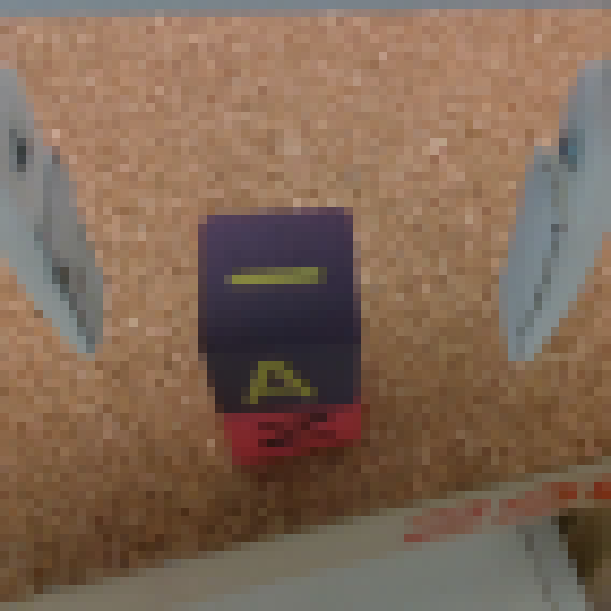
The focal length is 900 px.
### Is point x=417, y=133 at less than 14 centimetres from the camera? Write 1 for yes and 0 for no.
0

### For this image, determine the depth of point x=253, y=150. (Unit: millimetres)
roughly 312 millimetres

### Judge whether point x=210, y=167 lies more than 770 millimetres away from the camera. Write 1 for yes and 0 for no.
0

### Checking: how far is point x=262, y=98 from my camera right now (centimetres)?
roughly 32.4 centimetres

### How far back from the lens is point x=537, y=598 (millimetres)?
roughly 335 millimetres

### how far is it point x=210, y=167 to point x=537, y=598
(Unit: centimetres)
roughly 19.7 centimetres

